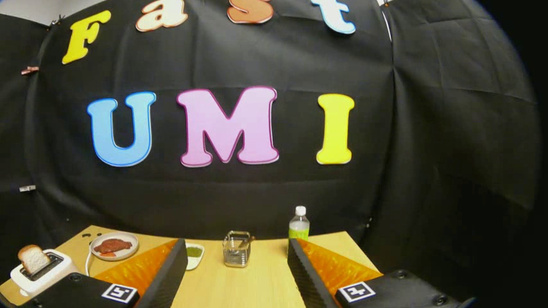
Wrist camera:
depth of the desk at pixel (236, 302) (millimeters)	393
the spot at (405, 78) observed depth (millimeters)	783
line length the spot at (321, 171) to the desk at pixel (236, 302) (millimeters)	601
